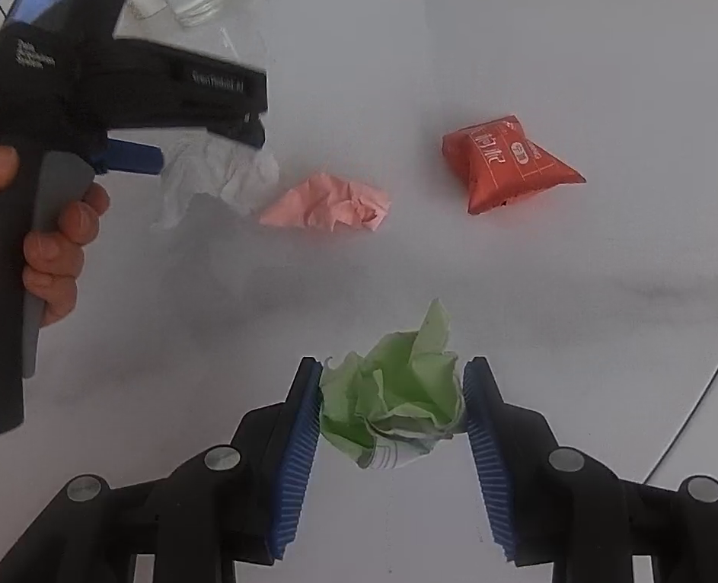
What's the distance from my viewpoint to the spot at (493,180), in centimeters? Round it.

About 20 cm.

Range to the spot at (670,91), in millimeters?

About 225 mm.

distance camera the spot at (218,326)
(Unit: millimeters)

About 231 mm.

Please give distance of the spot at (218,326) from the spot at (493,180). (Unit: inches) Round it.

About 6 in.

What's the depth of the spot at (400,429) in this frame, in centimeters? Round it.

About 10 cm.

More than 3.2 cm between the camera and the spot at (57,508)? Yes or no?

Yes.

